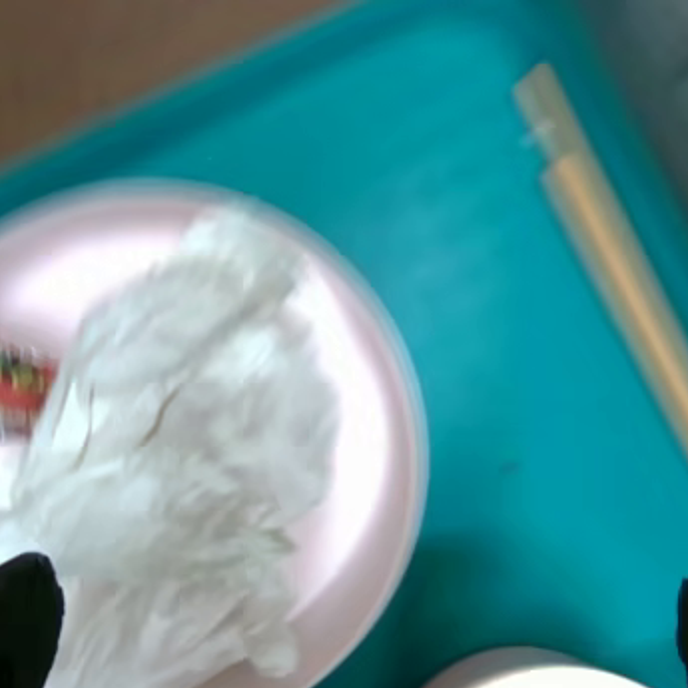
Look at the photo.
[request] Which sideways move, left or right, gets the gripper away from the plate located at (x=76, y=246)?
[reply] Right
[request] the spot where the teal tray located at (x=359, y=126) is: what camera-relative move (left/right, up/down, forward/back) gets the plate located at (x=76, y=246) there? I need it in m.
[reply] 0.106 metres to the right, then 0.050 metres up, then 0.016 metres forward
